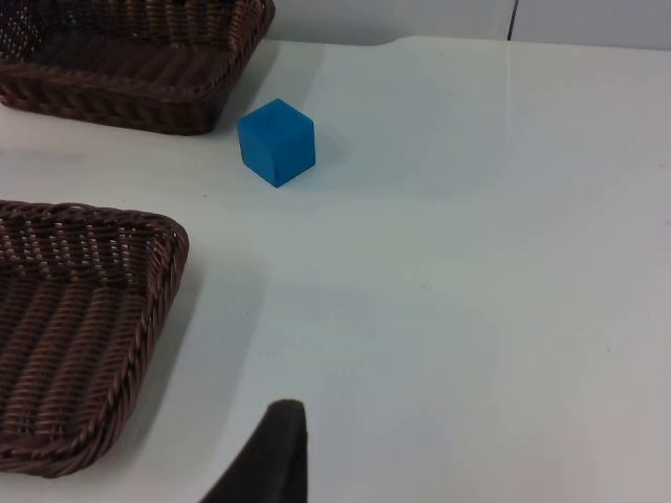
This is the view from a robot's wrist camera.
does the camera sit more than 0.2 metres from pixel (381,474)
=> yes
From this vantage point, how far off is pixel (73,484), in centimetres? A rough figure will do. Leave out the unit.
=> 40
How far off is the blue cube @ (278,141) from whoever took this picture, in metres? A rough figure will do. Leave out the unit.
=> 0.54
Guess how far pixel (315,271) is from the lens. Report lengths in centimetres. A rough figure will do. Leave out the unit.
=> 51
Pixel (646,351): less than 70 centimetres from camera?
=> yes
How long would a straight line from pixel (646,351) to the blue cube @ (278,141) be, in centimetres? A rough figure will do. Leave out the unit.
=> 33
